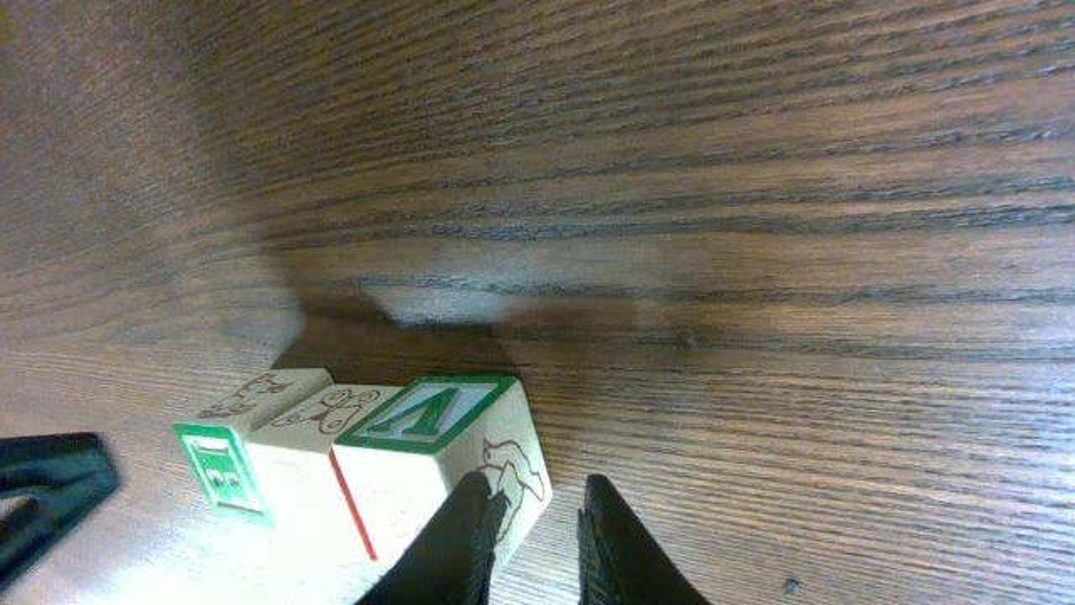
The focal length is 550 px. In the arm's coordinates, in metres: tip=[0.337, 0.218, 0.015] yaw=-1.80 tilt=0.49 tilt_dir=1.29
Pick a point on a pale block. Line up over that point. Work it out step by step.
Pale block: pixel (214, 436)
Where the gripper would land: (586, 428)
Gap right in the picture ≈ -0.083 m
Gap up in the picture ≈ -0.013 m
Picture right, in the arm's axes = (cos(yaw), sin(yaw)) = (cos(-1.80), sin(-1.80)) = (-0.227, -0.974)
Picture up, in the arm's axes = (-sin(yaw), cos(yaw)) = (0.974, -0.227)
Move = gap right · picture right + gap up · picture up = -0.083 · (-0.227, -0.974) + (-0.013) · (0.974, -0.227) = (0.006, 0.084) m
Goal = tip + move = (0.337, 0.218) + (0.006, 0.084) = (0.343, 0.302) m
Length of the move = √(0.006² + 0.084²) = 0.084 m
Lined up before moving (within 0.02 m)? 0.084 ≥ 0.02, so no
